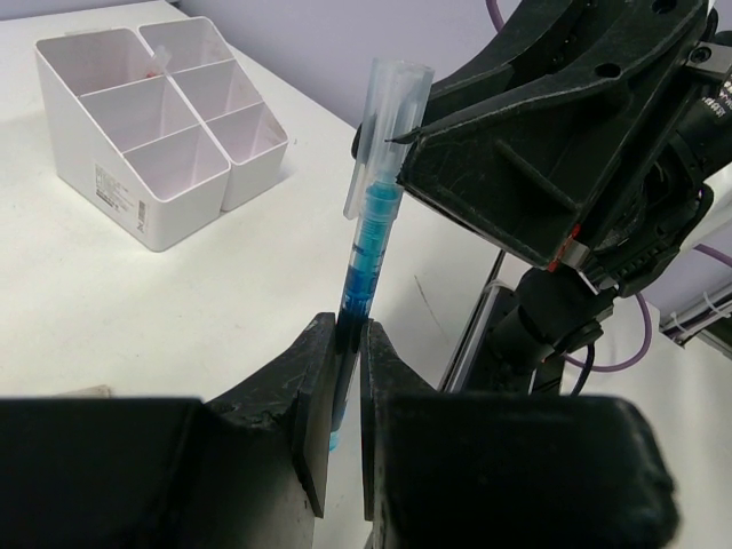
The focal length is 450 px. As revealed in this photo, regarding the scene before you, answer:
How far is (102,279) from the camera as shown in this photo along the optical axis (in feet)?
1.31

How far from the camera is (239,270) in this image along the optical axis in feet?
1.52

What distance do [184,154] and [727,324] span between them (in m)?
0.91

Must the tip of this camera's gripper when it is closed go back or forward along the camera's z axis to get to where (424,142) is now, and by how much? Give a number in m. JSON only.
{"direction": "back", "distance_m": 0.040}

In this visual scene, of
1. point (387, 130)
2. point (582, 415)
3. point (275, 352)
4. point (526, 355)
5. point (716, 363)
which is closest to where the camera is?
point (582, 415)

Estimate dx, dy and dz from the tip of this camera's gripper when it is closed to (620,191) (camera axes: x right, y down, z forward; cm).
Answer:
(10.1, -4.9, 1.6)

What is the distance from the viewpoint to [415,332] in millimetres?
506

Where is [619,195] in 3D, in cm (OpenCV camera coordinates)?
(9.4, -3.1, 16.6)

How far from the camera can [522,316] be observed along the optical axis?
0.48m

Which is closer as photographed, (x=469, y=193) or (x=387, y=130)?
(x=387, y=130)

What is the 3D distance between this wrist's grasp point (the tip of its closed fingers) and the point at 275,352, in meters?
0.29

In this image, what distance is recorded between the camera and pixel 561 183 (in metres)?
0.15

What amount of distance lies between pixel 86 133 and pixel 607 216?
406 millimetres

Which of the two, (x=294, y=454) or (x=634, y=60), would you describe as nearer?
(x=294, y=454)

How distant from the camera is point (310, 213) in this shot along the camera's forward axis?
1.841 ft

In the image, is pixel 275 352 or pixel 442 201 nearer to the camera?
pixel 442 201

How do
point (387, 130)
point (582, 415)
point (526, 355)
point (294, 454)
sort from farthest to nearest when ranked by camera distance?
point (526, 355) > point (387, 130) > point (294, 454) > point (582, 415)

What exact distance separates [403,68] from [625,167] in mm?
108

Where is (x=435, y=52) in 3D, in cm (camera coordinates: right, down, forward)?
(10.2, -33.3, 65.6)

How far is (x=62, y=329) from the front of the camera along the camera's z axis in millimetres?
357

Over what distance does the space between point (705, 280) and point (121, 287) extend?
0.78 metres

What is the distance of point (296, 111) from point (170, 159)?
1.006 feet

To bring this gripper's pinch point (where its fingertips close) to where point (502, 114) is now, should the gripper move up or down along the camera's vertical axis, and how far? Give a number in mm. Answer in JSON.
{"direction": "up", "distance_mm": 61}

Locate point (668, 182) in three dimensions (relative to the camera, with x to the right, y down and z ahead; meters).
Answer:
(0.163, -0.052, 0.239)

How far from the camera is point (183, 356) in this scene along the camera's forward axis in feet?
1.26

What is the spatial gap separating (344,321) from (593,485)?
0.365 ft

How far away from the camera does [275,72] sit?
0.79 meters
